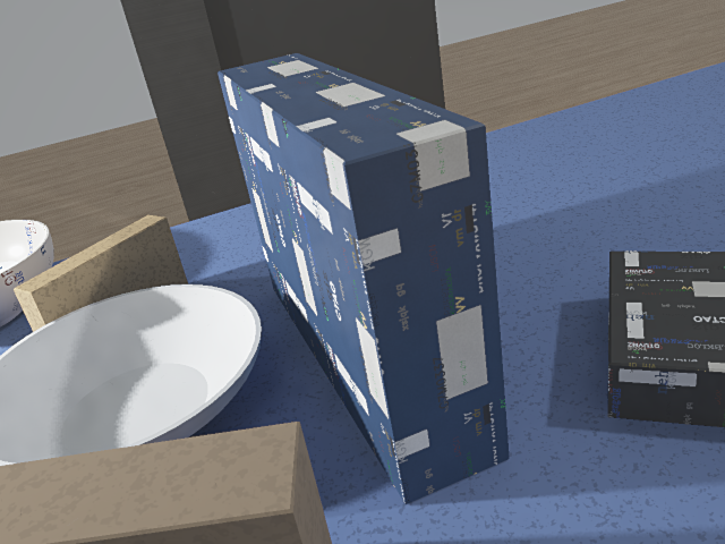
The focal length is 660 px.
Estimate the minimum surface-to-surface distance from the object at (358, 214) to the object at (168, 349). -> 23 millimeters
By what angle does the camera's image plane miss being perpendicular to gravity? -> 62 deg
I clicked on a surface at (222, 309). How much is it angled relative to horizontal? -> 54 deg
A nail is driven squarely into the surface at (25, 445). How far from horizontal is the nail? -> 55 deg
